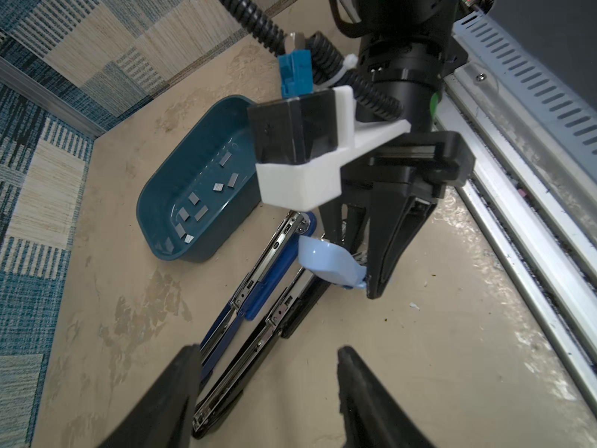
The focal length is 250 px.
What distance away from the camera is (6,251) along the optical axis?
43.3 cm

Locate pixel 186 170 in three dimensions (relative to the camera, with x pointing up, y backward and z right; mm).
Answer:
(87, -413, -196)

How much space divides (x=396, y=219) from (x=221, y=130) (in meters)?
0.355

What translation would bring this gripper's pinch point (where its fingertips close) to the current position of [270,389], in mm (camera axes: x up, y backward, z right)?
(-126, -192, -20)

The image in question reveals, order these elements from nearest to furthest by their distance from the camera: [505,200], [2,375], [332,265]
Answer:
1. [332,265]
2. [505,200]
3. [2,375]

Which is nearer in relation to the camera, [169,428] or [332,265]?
[169,428]

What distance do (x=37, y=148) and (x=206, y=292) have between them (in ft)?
1.980

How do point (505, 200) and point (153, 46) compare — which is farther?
point (153, 46)

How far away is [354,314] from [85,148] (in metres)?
0.829

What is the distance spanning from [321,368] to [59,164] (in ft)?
2.516

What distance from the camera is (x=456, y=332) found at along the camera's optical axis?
0.834 feet

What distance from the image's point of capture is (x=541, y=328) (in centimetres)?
24.2

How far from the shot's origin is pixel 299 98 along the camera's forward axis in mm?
94

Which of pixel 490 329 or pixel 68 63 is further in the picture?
pixel 68 63

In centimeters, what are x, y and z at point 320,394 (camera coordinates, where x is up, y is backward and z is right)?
(-16.4, -27.0, 2.1)

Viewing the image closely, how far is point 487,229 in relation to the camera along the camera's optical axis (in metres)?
0.277

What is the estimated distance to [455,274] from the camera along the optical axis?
0.270 meters

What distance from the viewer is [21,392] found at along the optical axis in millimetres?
403

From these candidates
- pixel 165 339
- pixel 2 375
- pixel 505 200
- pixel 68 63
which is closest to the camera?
pixel 505 200

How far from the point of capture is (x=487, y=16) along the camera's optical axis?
1.160ft

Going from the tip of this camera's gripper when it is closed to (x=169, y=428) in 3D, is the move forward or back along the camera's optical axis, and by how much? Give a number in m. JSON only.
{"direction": "back", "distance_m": 0.032}

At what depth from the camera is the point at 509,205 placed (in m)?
0.278

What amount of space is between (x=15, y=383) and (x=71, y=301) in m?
0.149

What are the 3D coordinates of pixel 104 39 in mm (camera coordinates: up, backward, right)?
(402, -517, -451)

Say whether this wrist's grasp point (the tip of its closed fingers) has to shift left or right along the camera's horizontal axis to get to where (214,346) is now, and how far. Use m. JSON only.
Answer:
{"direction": "left", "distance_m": 0.090}

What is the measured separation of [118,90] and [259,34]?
749 millimetres

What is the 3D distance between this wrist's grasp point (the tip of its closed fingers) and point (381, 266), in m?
0.109
